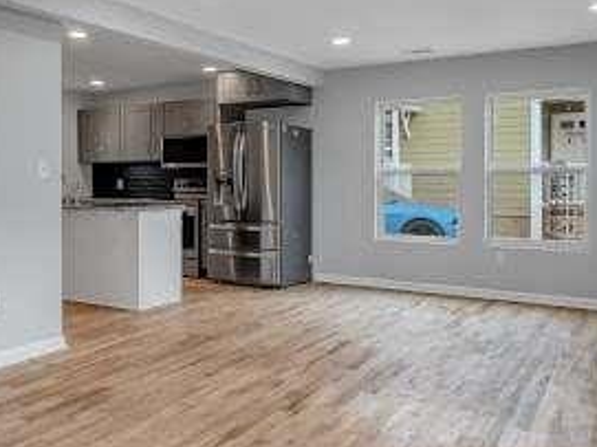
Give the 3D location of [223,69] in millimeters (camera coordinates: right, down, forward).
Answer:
(-800, -1606, 6850)

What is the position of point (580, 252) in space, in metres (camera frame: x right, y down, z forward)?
(2.54, 0.25, 6.73)

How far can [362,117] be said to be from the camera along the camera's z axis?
24.9ft

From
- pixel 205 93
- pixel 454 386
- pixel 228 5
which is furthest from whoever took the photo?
pixel 205 93

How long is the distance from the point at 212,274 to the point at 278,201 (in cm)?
122

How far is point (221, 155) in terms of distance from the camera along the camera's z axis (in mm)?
7419

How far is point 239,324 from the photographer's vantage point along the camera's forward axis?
216 inches

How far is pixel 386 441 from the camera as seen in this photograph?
10.3ft

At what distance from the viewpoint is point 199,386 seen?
3808 mm

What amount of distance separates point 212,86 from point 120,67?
1488mm

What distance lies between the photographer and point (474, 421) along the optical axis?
3.47 metres

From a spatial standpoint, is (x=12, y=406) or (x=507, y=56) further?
(x=507, y=56)

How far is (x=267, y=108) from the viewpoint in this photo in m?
8.06

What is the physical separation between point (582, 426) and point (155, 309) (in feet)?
11.9

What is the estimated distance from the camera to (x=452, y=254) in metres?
7.25

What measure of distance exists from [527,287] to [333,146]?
8.10 feet

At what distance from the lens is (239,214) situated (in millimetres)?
7381

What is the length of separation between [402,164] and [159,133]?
115 inches

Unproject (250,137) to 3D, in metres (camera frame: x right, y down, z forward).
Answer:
(-0.56, -0.95, 7.29)

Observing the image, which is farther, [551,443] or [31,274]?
[31,274]

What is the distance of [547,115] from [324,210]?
97.4 inches

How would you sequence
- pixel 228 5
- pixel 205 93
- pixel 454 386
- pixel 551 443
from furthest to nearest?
pixel 205 93 → pixel 228 5 → pixel 454 386 → pixel 551 443

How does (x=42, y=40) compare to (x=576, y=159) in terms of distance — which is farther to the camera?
(x=576, y=159)
